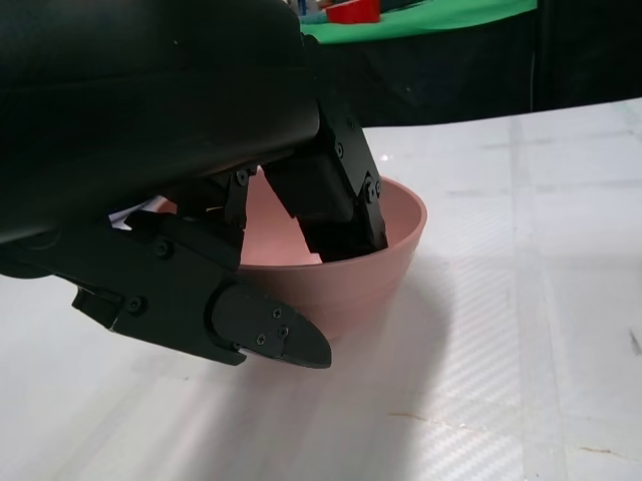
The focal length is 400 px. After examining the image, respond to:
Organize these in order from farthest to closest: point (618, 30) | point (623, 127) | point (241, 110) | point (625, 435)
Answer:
point (618, 30)
point (623, 127)
point (625, 435)
point (241, 110)

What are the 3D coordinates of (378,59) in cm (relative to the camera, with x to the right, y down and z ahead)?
(8.5, -29.5, 64.4)

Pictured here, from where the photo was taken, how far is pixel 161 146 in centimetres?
6.4

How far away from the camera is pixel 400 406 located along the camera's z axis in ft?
0.500

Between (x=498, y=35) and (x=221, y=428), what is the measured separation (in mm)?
623

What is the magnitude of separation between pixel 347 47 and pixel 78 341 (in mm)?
594

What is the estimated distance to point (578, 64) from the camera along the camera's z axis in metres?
0.565

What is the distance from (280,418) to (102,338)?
144 millimetres

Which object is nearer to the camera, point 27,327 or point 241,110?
point 241,110

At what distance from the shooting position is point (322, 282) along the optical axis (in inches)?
5.43

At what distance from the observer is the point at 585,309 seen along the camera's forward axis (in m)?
0.172

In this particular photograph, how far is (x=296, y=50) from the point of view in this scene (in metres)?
0.092

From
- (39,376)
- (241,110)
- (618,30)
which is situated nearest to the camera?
(241,110)

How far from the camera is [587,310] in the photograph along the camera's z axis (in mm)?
171

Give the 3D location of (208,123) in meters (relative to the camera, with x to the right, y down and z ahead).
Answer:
(-0.021, -0.021, 0.071)

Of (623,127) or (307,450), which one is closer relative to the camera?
(307,450)

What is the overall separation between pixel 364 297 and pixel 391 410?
0.045 m

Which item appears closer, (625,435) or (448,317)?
(625,435)

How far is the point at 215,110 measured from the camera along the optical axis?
0.073 m

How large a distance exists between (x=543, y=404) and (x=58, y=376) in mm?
242

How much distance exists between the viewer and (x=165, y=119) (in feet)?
0.212

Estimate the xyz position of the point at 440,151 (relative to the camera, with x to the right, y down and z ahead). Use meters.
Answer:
(0.108, -0.084, 0.374)

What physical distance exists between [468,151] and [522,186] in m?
0.090
